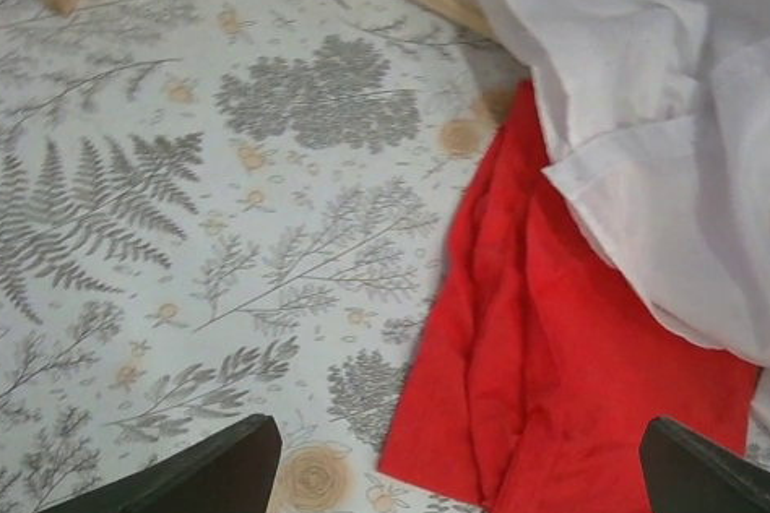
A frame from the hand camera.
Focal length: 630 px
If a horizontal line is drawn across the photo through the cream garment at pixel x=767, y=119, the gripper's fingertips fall below it.
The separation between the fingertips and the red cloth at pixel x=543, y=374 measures 252 mm.
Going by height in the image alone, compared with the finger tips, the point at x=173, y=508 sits lower.
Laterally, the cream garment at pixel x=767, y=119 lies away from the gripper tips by 199 mm to the right.
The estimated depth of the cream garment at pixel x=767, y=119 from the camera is 414 mm.
